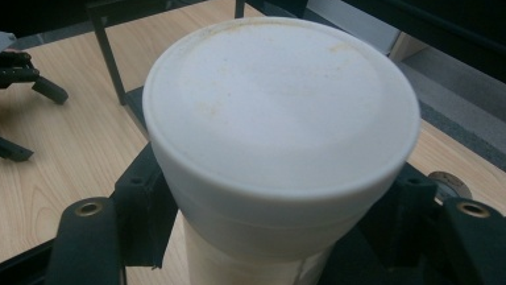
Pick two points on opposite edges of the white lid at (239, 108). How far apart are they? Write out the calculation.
Real size ≈ 5.8 cm
Opposite edges: (144, 108), (417, 108)
Apparent size = 417 − 144 = 273 px
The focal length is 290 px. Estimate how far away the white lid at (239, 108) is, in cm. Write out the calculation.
Depth = focal length × real size ÷ apparent size = 290 × 5.8 ÷ 273 = 6.2 cm
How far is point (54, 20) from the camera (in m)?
1.27
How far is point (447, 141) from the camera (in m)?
0.38
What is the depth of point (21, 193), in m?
0.30
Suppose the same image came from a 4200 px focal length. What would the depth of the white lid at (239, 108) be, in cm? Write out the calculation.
Depth = focal length × real size ÷ apparent size = 4200 × 5.8 ÷ 273 = 89.2 cm
